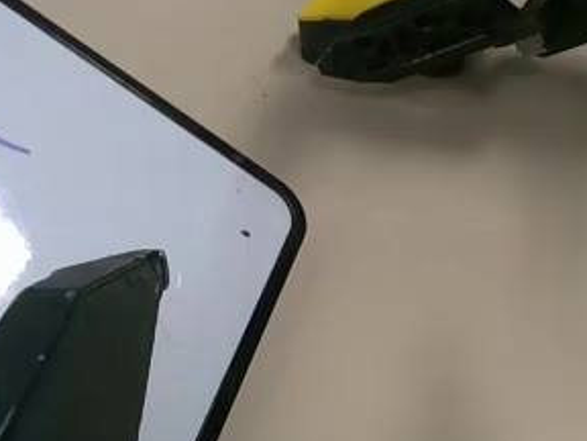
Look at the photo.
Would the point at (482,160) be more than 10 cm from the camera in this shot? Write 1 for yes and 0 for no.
1
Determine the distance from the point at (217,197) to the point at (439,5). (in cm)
About 11.9 cm apart.
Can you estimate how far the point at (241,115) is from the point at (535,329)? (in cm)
That's roughly 13.1 cm.
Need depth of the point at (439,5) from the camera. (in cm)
Roughly 26.5 cm from the viewpoint.
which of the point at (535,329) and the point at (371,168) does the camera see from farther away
The point at (371,168) is the farther one.
